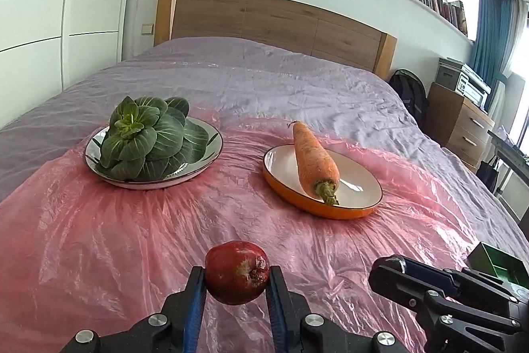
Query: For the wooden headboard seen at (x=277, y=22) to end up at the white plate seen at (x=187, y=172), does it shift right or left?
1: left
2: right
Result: 1
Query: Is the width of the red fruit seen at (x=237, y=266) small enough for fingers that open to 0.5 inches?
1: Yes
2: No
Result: 2
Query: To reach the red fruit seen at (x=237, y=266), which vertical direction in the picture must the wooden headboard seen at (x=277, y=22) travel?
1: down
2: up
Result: 1
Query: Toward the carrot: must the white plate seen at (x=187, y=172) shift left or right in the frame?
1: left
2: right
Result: 2
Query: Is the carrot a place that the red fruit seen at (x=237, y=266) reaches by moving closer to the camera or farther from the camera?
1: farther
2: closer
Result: 1
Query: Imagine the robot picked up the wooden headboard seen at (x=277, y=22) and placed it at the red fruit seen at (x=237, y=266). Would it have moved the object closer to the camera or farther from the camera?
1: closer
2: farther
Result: 1
